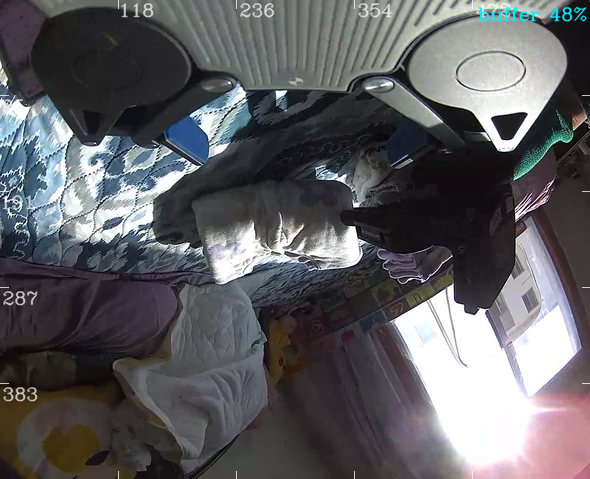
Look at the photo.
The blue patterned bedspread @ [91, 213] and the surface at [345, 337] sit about 65.5 inches from each other.
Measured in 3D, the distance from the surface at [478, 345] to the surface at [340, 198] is 72.0 inches.
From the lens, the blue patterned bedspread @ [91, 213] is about 9.1 inches away.
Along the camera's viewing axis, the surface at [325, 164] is 15.4 inches out.
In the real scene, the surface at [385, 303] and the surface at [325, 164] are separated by 57.7 inches, point to point.
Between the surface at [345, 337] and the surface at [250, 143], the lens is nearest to the surface at [250, 143].
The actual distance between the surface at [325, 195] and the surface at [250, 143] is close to 4.3 inches.
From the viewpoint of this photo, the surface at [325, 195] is 12.8 inches away.
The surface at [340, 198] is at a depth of 12.8 inches.
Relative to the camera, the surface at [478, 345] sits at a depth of 57.2 inches.
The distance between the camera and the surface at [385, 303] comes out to 64.8 inches.
